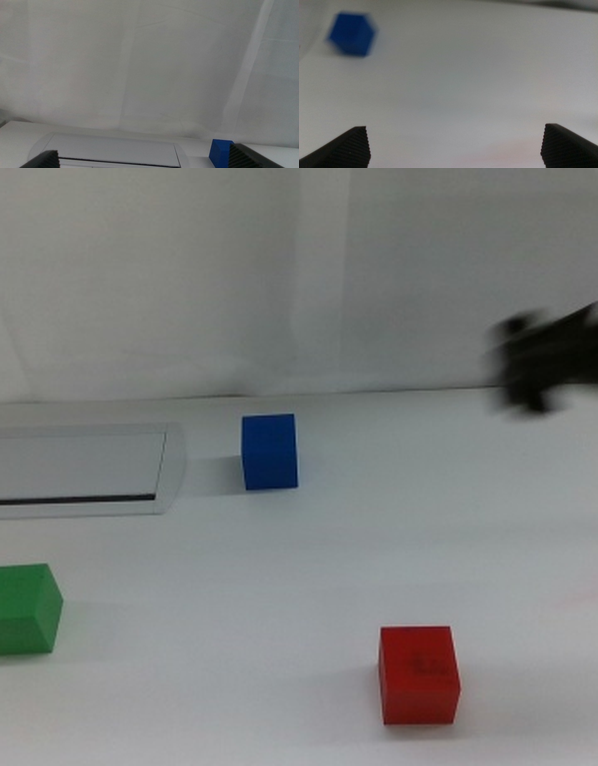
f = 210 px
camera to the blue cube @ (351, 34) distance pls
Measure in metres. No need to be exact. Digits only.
0.34
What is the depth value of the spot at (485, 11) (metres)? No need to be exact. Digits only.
0.39
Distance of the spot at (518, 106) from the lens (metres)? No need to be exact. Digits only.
0.34
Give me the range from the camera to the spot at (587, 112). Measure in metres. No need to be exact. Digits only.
0.33
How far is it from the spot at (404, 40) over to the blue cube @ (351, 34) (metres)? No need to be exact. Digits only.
0.09
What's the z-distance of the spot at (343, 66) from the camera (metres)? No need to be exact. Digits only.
0.37
